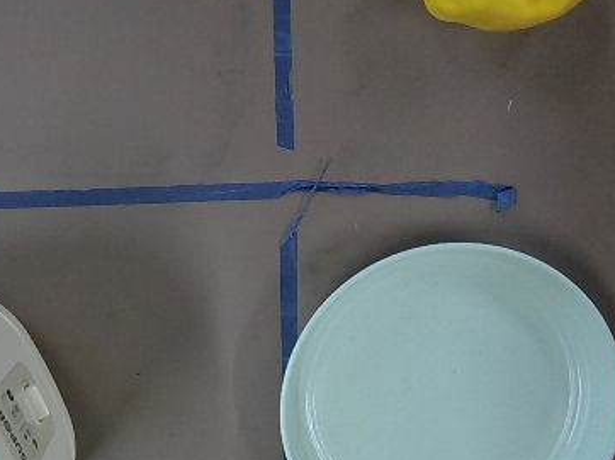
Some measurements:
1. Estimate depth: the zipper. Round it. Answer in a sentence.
This photo doesn't show any zipper.
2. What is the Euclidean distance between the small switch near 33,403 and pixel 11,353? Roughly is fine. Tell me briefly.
Looks like 29 millimeters.
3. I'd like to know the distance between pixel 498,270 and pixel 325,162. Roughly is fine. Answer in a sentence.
They're about 115 millimeters apart.
